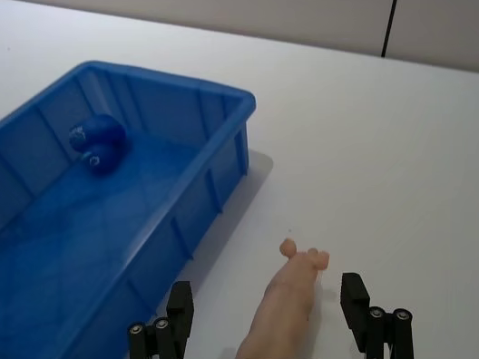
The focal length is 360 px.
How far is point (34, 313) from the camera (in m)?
0.24
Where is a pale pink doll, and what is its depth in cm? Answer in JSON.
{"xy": [284, 299], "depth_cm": 19.3}
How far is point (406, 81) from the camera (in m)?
0.41
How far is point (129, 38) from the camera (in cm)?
51.6
